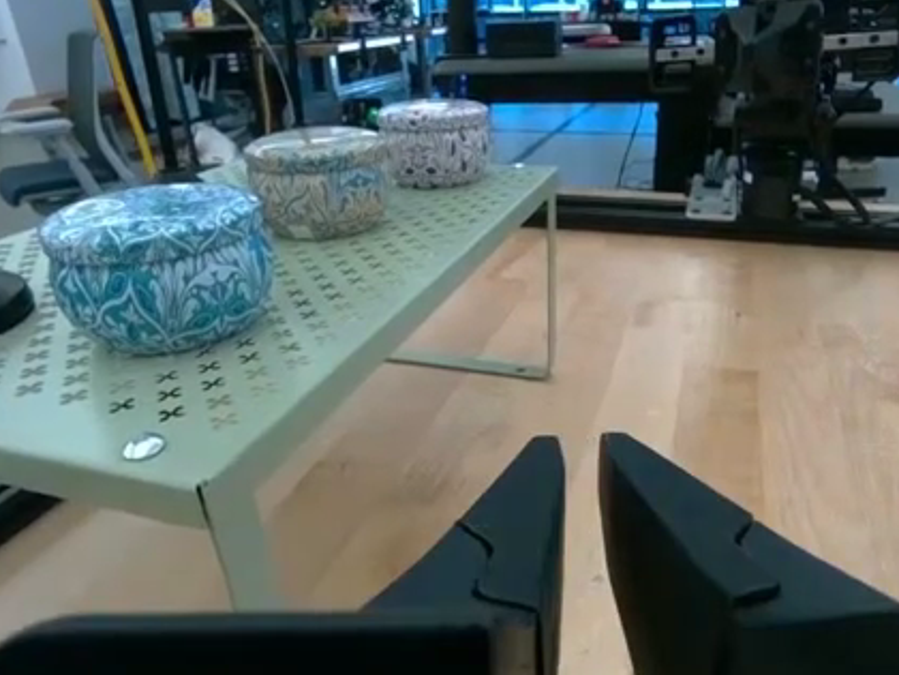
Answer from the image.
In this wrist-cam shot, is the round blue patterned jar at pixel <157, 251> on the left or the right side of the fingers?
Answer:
The answer is left.
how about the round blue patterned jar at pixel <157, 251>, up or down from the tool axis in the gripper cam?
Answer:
Up in the wrist-cam view.
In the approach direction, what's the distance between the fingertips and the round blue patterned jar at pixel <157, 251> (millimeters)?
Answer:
83 mm more.
